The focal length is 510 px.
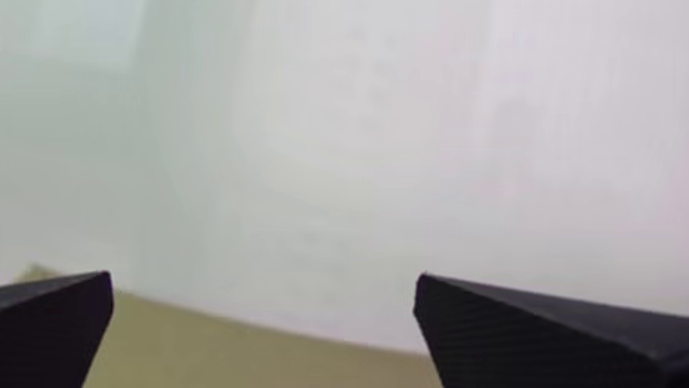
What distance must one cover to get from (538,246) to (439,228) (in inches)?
5.92

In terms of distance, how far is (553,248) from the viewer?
65.4 centimetres

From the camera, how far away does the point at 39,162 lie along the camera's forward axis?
52.5 cm

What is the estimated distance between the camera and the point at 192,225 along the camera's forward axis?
1.861 feet

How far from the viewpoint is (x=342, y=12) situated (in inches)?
22.09

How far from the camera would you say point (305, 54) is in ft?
1.841

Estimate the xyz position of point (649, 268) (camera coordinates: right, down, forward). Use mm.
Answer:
(483, 124, 694)

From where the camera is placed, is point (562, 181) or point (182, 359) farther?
point (562, 181)

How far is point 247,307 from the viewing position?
1.938 feet

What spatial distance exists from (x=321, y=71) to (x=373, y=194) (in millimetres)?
153

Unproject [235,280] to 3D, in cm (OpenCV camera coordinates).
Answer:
(-12.5, 10.2, 58.4)

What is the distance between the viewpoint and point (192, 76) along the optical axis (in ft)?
1.781

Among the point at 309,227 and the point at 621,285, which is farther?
the point at 621,285

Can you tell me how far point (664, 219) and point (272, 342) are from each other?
0.609m

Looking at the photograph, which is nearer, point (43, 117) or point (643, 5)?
point (43, 117)

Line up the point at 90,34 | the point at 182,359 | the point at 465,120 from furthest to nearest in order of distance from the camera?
1. the point at 465,120
2. the point at 90,34
3. the point at 182,359

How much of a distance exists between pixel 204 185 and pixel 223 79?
123mm

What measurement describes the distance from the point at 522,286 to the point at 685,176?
13.46 inches

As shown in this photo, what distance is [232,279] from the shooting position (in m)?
0.584

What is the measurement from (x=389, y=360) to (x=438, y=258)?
13.7 cm

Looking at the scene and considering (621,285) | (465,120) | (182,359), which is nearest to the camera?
(182,359)

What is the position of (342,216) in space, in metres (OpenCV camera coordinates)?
(-0.002, 0.027, 0.596)

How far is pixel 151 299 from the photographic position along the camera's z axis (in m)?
0.568
